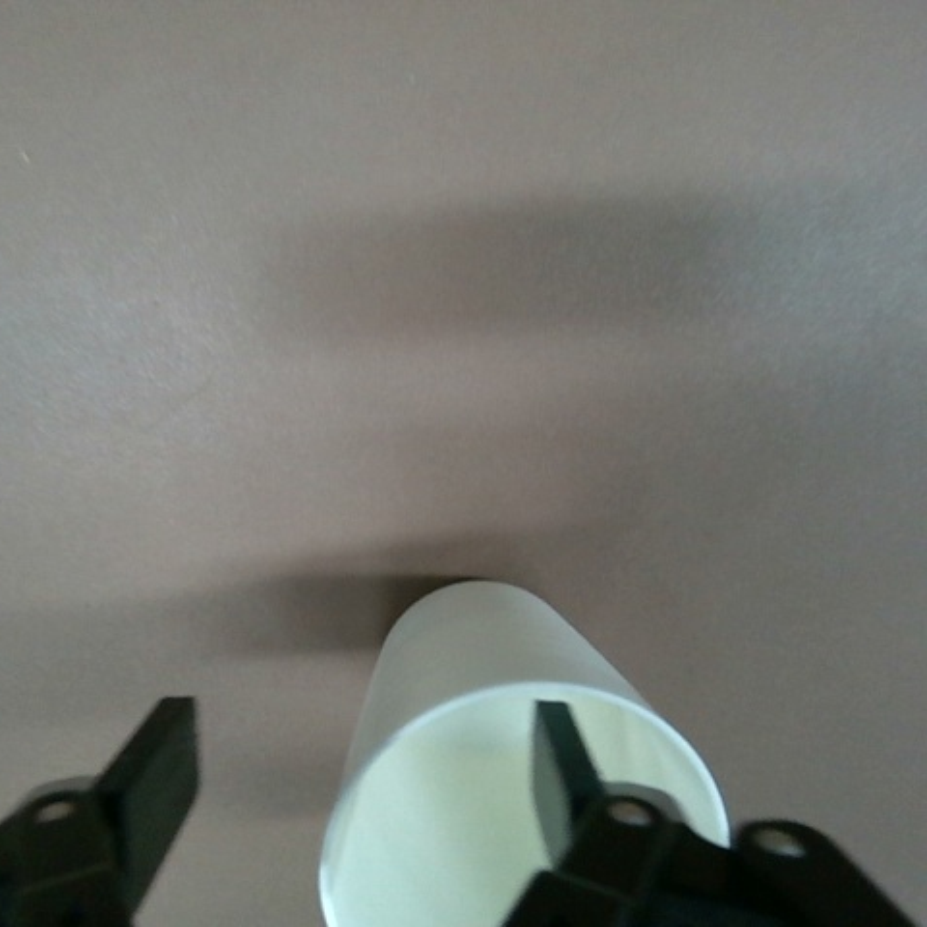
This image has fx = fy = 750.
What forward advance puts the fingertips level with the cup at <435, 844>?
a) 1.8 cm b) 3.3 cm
a

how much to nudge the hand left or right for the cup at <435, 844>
1.7 cm to the right

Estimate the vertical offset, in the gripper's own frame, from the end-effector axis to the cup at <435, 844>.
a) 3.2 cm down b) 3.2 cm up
a

